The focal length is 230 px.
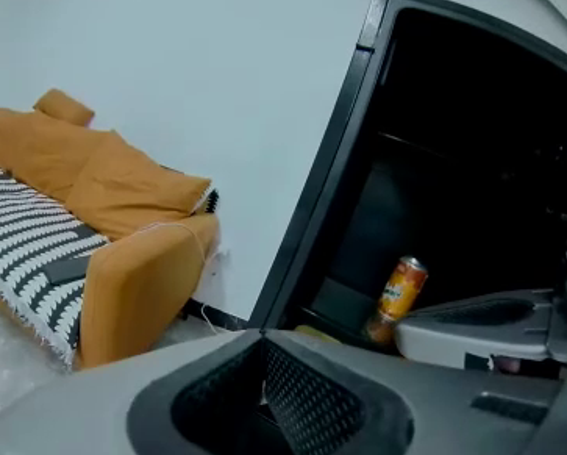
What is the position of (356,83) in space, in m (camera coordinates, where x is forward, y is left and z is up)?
(0.232, -0.084, 0.158)

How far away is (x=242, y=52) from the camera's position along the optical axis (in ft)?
2.698

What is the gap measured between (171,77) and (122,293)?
0.943 m

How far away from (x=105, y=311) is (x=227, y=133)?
768 mm

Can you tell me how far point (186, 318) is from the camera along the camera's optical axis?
3.431 ft

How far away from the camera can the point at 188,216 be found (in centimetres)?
80.8

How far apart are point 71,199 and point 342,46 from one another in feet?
4.143

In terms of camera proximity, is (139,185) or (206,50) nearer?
(139,185)

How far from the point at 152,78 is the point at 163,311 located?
98.9 centimetres

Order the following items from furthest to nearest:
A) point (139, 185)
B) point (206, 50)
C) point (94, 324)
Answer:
point (206, 50) > point (139, 185) > point (94, 324)

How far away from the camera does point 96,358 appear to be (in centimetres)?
38.1

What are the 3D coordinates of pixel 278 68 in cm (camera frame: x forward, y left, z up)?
(83.0, 0.9, 63.8)

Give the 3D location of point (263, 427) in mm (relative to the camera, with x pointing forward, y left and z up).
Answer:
(431, 35, -441)

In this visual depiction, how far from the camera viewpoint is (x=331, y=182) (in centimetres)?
24.6

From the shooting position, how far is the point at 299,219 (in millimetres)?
259

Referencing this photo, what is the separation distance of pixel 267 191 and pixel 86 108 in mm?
1031

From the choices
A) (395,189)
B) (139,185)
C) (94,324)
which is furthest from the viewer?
(139,185)

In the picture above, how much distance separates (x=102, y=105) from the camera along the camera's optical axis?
88.9 cm

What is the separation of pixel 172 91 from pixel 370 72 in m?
0.960

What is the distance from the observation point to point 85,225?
0.680 metres

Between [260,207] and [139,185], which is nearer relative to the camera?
[139,185]

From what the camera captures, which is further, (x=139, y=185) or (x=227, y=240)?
(x=227, y=240)

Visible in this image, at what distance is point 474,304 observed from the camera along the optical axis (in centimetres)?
15.0
